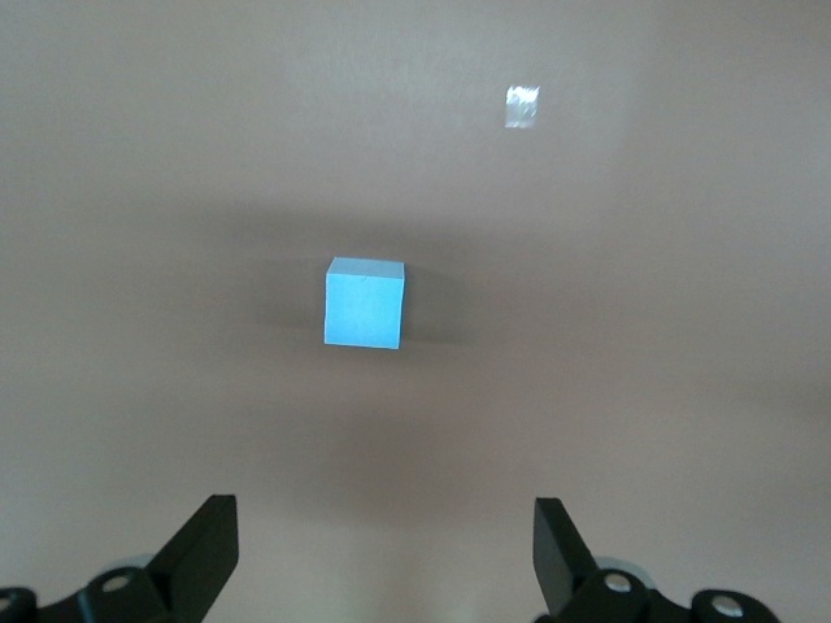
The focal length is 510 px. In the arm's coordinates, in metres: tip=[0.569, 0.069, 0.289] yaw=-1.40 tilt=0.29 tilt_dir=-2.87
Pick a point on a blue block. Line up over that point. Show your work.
Blue block: pixel (365, 288)
Where the gripper would land: (395, 279)
Offset right in the image ≈ -0.024 m
Offset up in the image ≈ -0.006 m
Image right, in the arm's axes = (cos(yaw), sin(yaw)) = (cos(-1.40), sin(-1.40)) = (0.170, -0.985)
Image up, in the arm's axes = (-sin(yaw), cos(yaw)) = (0.985, 0.170)
Move = offset right × image right + offset up × image up = -0.024 × (0.170, -0.985) + (-0.006) × (0.985, 0.170) = (-0.010, 0.023) m
Target = tip + move = (0.569, 0.069) + (-0.010, 0.023) = (0.559, 0.092) m
Distance to move = √((-0.010)² + 0.023²) = 0.025 m
Lined up to begin with (within 0.02 m)? 0.025 ≥ 0.02, so no
